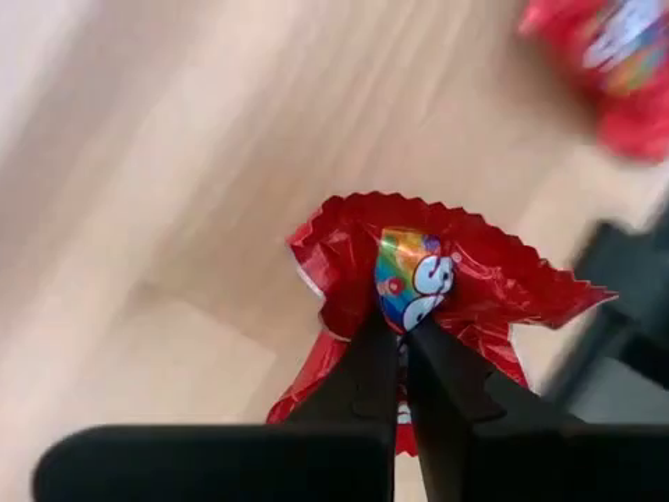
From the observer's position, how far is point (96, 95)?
120mm

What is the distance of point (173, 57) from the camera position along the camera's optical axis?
12.1 centimetres

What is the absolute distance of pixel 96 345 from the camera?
0.432 ft

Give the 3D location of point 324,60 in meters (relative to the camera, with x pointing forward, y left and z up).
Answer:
(0.127, 0.003, 0.053)

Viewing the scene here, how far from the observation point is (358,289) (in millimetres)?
102

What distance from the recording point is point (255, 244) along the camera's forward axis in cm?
13.3

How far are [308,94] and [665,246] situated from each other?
0.133 metres

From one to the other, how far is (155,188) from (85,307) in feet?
0.128

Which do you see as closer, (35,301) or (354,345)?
(354,345)

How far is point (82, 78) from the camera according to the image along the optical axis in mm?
119

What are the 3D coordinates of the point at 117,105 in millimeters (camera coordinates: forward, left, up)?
(121, 57, 38)

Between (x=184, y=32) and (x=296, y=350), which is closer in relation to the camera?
(x=184, y=32)

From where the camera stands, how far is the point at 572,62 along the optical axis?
0.128 meters

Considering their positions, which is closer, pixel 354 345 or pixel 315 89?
pixel 354 345

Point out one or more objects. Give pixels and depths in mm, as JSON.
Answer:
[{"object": "glossy red crinkle-edged candy packet", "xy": [421, 285], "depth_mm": 95}]

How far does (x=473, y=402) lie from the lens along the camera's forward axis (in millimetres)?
63
